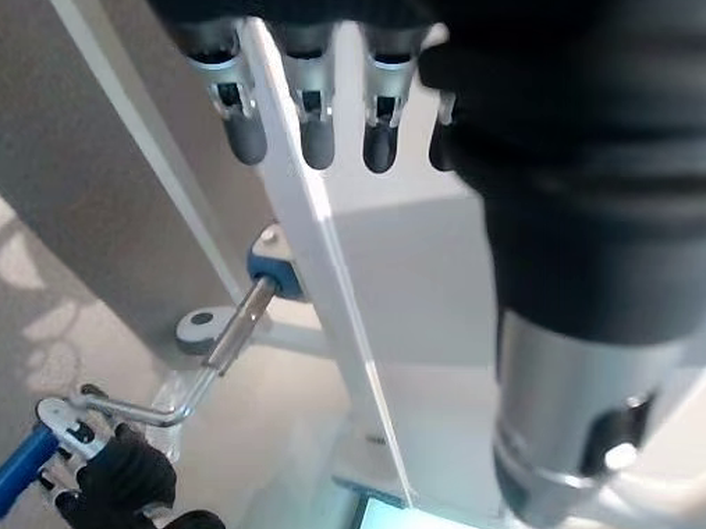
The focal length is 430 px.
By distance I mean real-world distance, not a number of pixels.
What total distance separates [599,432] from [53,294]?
647mm

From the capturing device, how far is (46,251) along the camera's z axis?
0.549 m

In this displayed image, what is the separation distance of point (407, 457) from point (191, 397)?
22.8cm

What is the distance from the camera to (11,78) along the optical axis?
0.493 meters

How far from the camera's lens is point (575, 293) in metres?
0.063

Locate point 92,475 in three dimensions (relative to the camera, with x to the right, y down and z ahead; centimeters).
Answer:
(-18.5, 15.0, 29.9)

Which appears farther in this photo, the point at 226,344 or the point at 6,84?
the point at 6,84

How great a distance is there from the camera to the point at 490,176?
0.204ft

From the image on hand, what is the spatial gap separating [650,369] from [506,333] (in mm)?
23

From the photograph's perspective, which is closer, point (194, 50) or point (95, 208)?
point (194, 50)

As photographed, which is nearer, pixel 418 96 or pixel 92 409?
pixel 418 96

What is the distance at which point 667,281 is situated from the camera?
5.7 cm

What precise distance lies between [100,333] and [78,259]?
112 mm

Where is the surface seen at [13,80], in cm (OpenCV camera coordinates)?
(-36.2, -19.5, 49.5)

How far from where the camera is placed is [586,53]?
47mm

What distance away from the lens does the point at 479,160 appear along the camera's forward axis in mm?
63

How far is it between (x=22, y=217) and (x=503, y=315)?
609 millimetres

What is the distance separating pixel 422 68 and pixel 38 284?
62.5 cm

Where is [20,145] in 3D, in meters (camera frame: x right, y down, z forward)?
(-0.370, -0.130, 0.510)

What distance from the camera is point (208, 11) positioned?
0.081 metres

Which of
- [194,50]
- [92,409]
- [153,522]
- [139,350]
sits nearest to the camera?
[194,50]

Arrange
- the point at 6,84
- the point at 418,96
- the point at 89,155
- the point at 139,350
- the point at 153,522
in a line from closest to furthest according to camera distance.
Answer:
the point at 418,96, the point at 153,522, the point at 6,84, the point at 89,155, the point at 139,350

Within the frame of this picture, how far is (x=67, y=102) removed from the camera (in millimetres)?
544
